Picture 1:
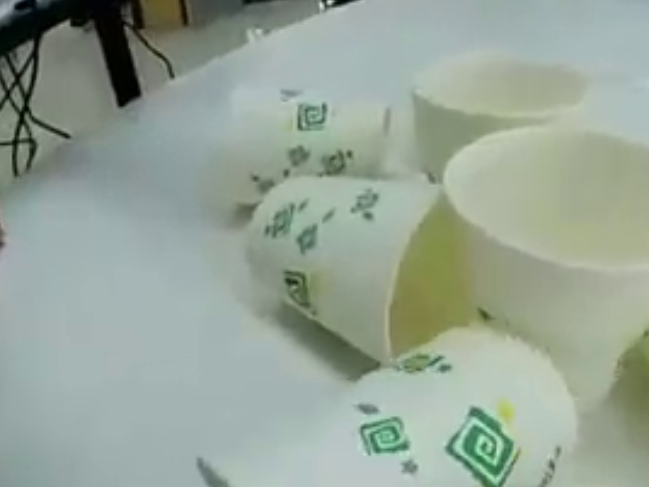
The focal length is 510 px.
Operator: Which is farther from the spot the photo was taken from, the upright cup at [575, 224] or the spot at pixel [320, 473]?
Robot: The upright cup at [575, 224].
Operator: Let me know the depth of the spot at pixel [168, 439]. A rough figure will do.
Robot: 18 cm.
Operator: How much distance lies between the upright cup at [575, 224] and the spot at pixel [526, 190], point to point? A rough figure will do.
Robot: 2 cm.
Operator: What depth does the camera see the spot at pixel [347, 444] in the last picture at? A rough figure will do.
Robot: 9 cm.
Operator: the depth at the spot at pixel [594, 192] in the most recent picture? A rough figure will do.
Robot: 14 cm.
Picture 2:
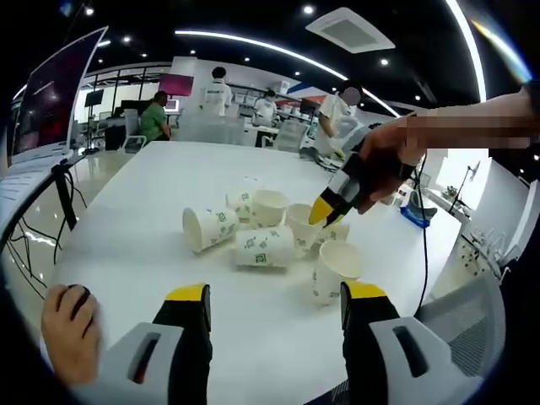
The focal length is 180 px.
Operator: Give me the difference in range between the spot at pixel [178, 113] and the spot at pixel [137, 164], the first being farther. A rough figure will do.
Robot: 149 cm.
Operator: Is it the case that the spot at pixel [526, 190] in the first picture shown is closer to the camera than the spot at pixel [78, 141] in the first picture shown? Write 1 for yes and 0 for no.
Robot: 1
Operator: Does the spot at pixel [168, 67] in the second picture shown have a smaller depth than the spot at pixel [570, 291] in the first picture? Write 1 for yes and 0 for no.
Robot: 0
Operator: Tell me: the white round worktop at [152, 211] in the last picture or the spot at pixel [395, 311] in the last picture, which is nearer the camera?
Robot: The spot at pixel [395, 311] in the last picture.
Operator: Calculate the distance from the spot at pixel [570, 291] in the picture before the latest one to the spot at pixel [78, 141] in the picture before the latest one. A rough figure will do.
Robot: 49 cm.
